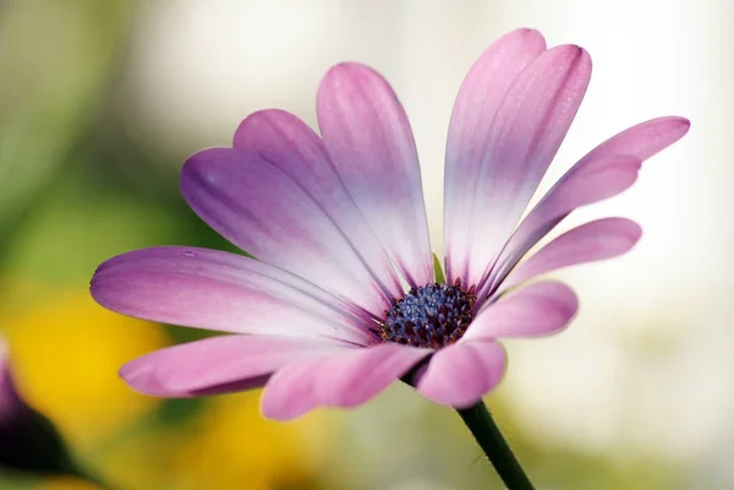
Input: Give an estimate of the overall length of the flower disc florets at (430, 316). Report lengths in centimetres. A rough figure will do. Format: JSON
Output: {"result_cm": 1}
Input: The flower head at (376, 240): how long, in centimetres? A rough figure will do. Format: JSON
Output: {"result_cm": 6}
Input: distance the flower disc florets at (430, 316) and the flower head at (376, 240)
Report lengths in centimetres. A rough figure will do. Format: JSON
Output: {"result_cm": 1}
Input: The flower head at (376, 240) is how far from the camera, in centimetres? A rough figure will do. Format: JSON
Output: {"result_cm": 17}
